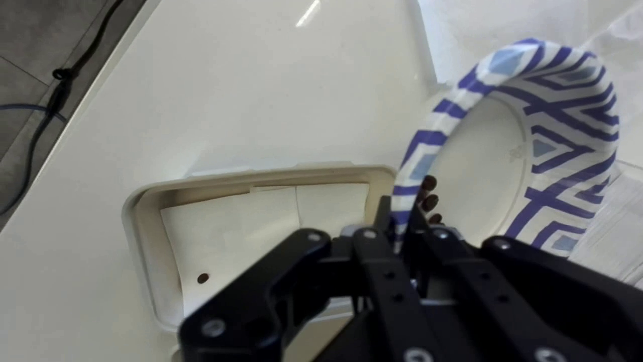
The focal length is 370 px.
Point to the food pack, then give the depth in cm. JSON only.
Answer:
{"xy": [156, 251], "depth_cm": 32.8}

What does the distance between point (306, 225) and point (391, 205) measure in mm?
237

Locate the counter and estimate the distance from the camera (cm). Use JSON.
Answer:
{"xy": [251, 101], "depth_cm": 32.4}

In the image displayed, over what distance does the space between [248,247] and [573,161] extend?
11.10 inches

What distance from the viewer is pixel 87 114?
0.298m

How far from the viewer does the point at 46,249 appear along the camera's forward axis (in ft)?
1.082

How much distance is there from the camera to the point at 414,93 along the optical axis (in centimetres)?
35.8

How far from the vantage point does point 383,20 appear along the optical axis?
32.5 cm

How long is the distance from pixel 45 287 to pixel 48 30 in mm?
947

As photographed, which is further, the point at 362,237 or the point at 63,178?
the point at 63,178

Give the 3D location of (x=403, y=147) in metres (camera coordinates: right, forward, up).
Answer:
(0.082, 0.376, 0.036)

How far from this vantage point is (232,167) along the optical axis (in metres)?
0.341

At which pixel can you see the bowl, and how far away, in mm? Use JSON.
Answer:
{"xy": [507, 156], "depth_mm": 203}

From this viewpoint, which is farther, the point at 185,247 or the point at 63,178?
the point at 185,247

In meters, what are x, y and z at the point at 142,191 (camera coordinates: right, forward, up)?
(-0.141, 0.286, -0.007)

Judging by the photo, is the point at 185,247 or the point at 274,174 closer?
the point at 274,174

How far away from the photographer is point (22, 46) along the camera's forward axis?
0.987 metres

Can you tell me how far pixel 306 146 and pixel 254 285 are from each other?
0.854 ft

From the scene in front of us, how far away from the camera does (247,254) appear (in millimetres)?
372

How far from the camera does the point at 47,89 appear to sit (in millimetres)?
1035
